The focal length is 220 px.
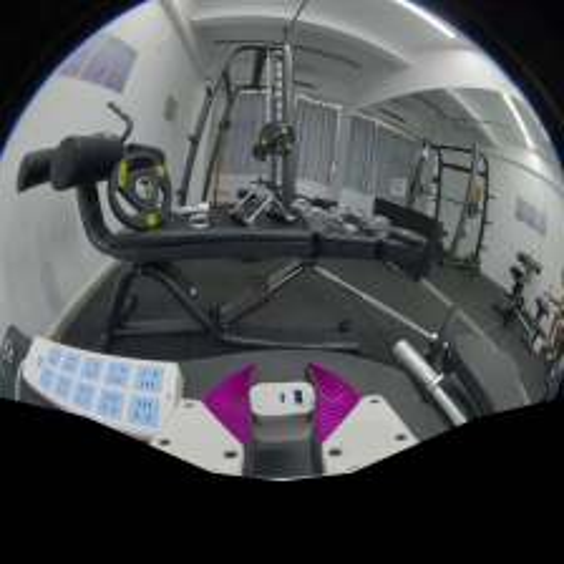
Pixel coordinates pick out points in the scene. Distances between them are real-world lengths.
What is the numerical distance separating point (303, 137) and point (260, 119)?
936 millimetres

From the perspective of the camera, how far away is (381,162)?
4.107 metres

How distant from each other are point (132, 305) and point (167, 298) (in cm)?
24.9

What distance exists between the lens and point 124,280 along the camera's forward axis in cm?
68.0

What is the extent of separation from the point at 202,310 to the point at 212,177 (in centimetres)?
377.9

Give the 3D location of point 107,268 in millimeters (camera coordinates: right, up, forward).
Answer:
(-1353, 100, 1288)

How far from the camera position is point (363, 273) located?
203.8 cm

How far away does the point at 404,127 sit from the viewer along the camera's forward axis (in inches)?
137.80

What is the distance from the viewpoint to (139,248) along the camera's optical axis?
1.671ft

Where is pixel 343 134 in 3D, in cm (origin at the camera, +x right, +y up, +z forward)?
(127.4, 304.2, 370.4)

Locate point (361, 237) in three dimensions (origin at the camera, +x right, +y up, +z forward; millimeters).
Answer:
(258, 141, 681)

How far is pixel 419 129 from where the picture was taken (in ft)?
11.221

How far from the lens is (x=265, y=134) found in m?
1.603

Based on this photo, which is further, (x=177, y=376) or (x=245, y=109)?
(x=245, y=109)

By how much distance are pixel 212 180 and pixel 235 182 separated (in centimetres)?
45.2

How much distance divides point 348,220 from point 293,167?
4.195 ft

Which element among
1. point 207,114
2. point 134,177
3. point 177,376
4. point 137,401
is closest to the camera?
point 137,401

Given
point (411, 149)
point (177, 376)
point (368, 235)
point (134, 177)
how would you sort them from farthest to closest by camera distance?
point (411, 149)
point (368, 235)
point (134, 177)
point (177, 376)

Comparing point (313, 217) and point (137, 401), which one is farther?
point (313, 217)

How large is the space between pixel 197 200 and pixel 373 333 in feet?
11.933

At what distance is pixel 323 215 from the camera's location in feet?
2.110

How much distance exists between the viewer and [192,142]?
1526 mm
